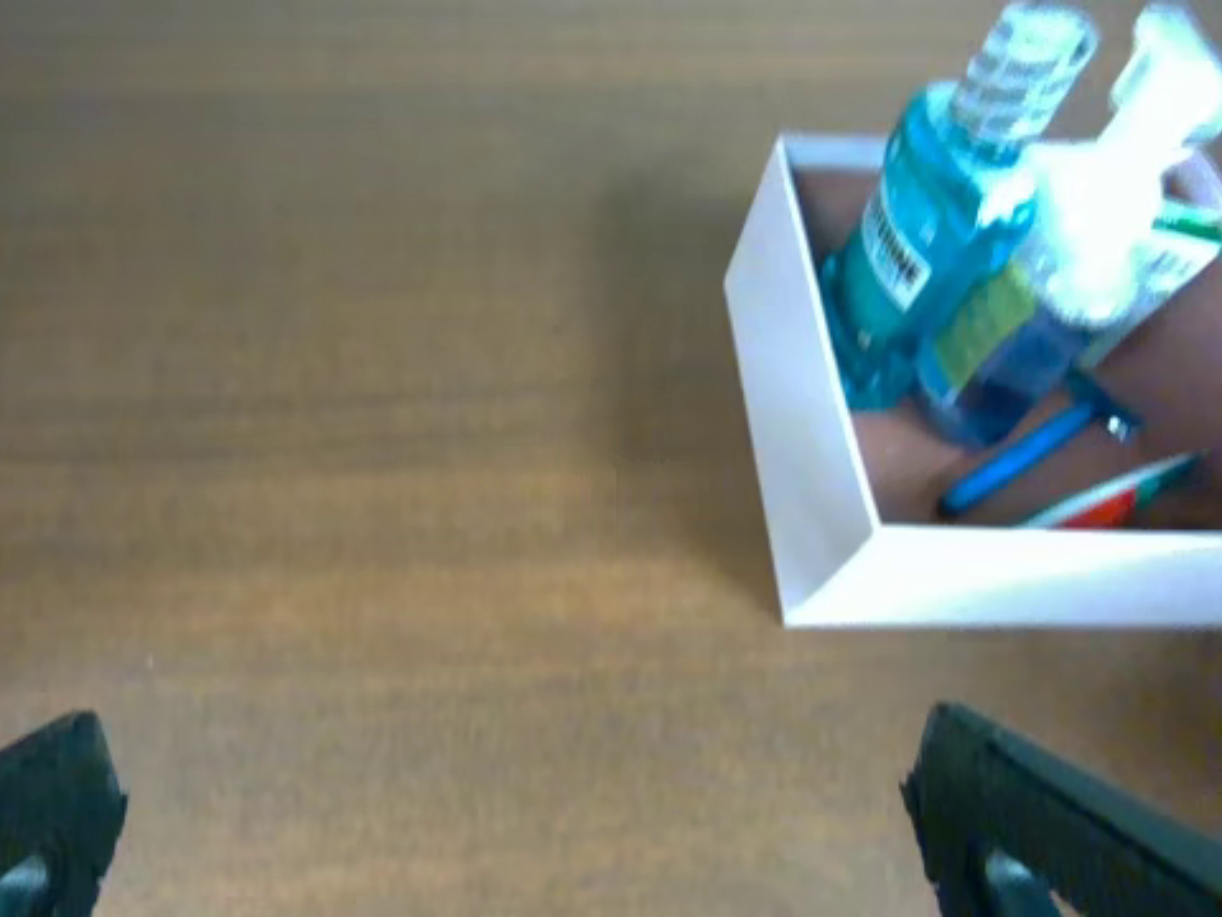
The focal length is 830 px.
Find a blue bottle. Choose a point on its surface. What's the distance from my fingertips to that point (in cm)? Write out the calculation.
Where the fingertips would meet: pixel (512, 754), depth ≈ 9.5 cm
Blue bottle: pixel (945, 220), depth ≈ 29.9 cm
Ahead = object depth - fingertip depth = 29.9 - 9.5 = 20.4 cm
Right of the fingertips ≈ 15.5 cm
Down from the fingertips ≈ -12.1 cm
Total distance = √(ahead² + right² + down²) = √(20.4² + 15.5² + (-12.1)²) = 28.3 cm
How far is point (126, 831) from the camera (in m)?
0.293
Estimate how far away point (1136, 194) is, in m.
0.294
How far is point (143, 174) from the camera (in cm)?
46.2
